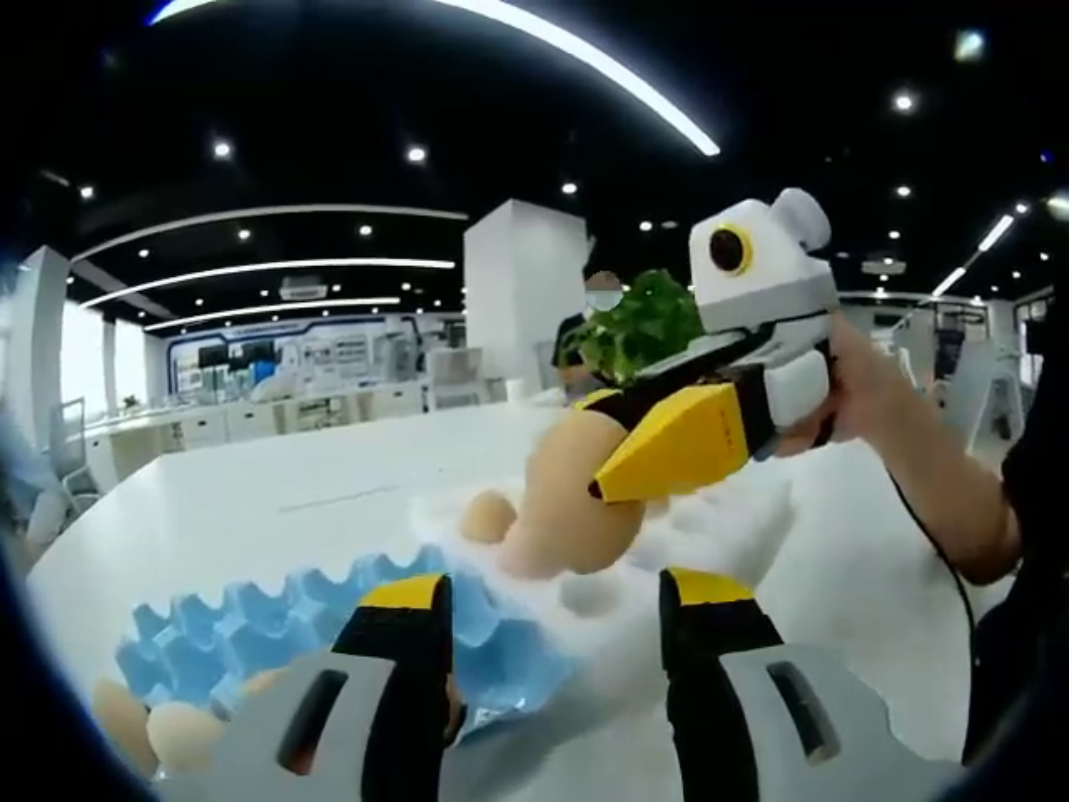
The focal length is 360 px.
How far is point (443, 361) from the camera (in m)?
2.917
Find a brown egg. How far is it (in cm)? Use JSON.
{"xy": [488, 518], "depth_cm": 23.0}
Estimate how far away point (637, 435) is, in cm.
9.7
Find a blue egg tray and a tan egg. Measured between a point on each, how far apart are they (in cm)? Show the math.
Blue egg tray: pixel (521, 669), depth ≈ 12.1 cm
Tan egg: pixel (565, 530), depth ≈ 10.3 cm
Difference in the image plane ≈ 7.5 cm
Depth difference = 12.1 - 10.3 = 1.8 cm
Straight-line distance = sqrt(difference in the image plane^2 + depth difference^2) = sqrt(7.5^2 + 1.8^2) = 7.7 cm
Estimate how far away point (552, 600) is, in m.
0.161
